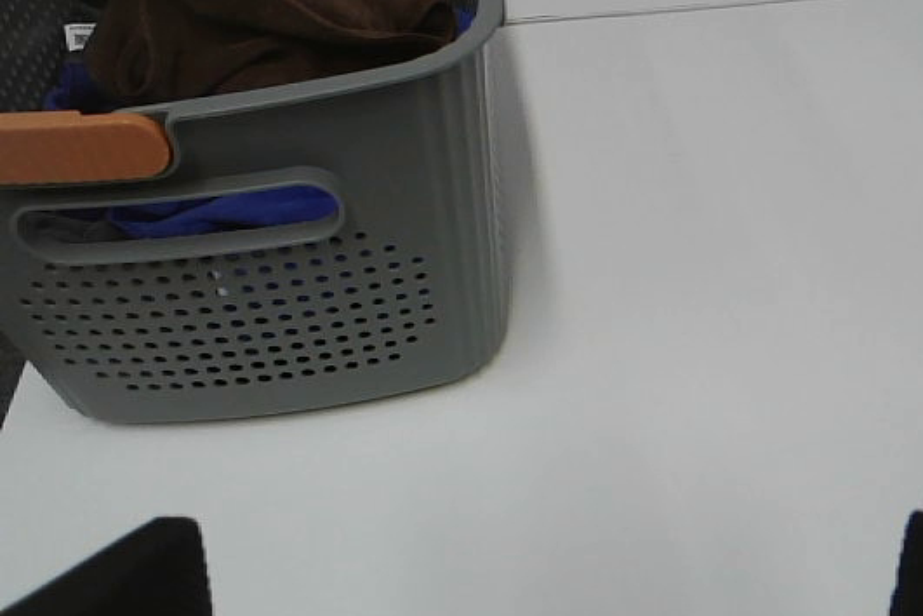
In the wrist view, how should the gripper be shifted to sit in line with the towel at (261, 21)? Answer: About 15.2 cm left and 7.2 cm up.
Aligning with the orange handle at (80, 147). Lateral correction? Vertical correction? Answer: Translate 15.9 cm left and 3.2 cm up.
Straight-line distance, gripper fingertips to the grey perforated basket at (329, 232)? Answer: Estimated at 25.7 cm.
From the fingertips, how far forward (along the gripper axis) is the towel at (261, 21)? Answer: Roughly 40.3 cm ahead of the tips.
